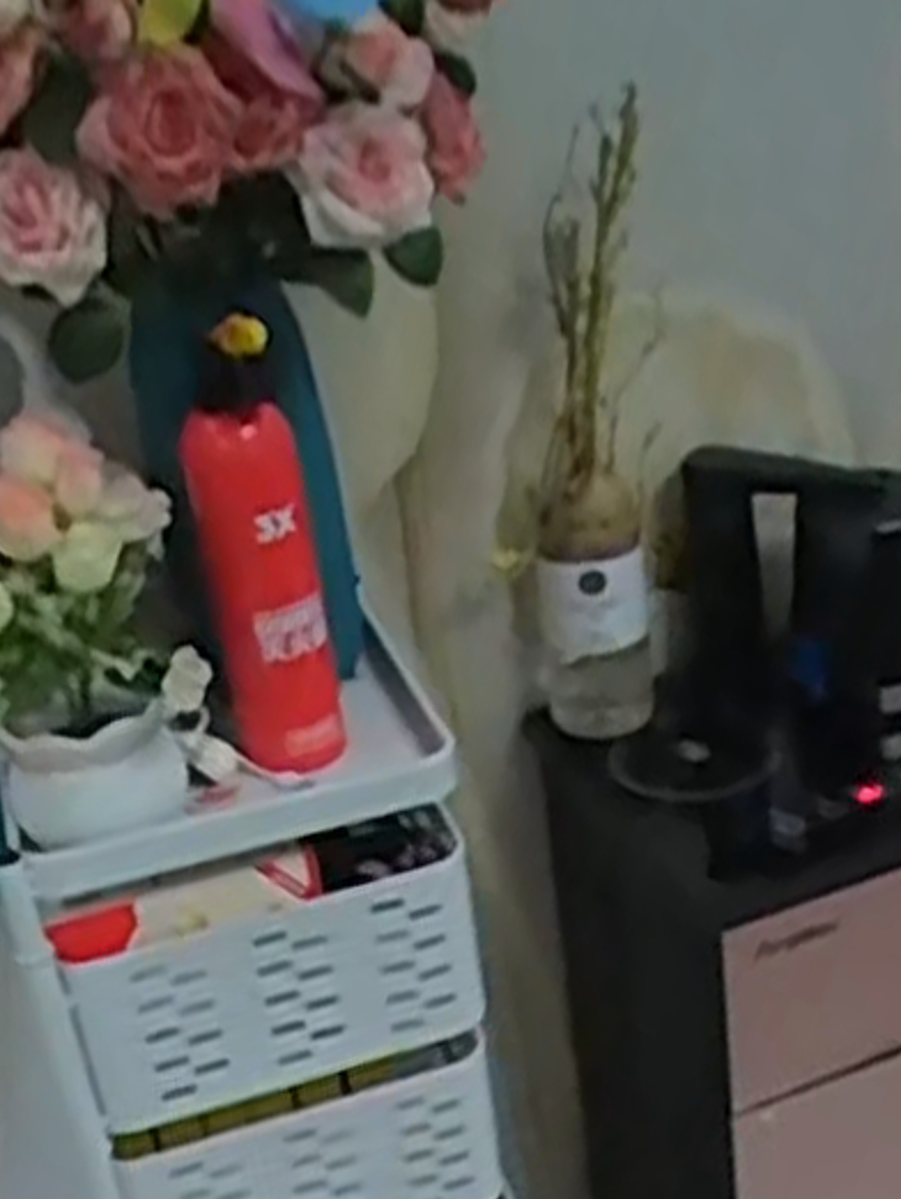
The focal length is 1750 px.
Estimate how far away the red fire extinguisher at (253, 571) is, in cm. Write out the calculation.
Edge pixels: (211, 328), (302, 777)
True size ~ 27.9 cm
Apparent size = sqrt((302 - 211)**2 + (777 - 328)**2) = 458 px
Depth = focal length * true size / apparent size = 1750 * 27.9 / 458 = 106.6 cm
